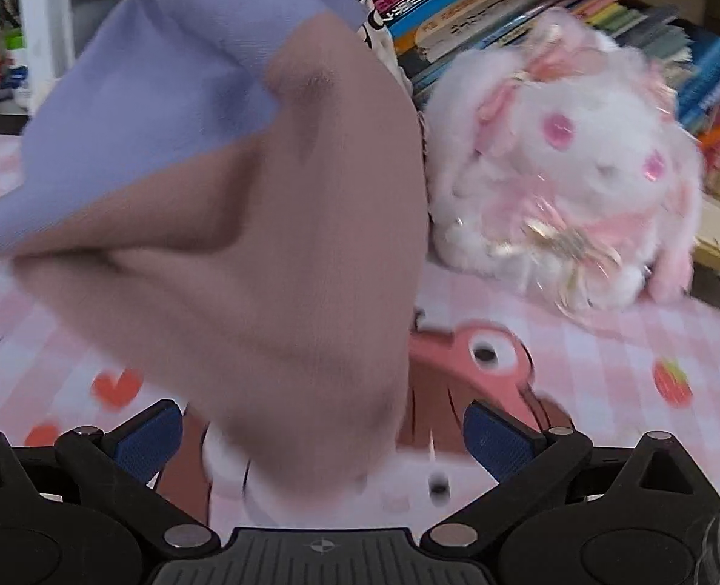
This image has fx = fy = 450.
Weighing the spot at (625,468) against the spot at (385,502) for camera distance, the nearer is the spot at (625,468).
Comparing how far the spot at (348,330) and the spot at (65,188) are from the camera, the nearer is the spot at (348,330).
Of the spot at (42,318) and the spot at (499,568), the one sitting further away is the spot at (42,318).
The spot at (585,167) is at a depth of 0.221 m.
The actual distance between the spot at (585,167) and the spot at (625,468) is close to 0.196 m.
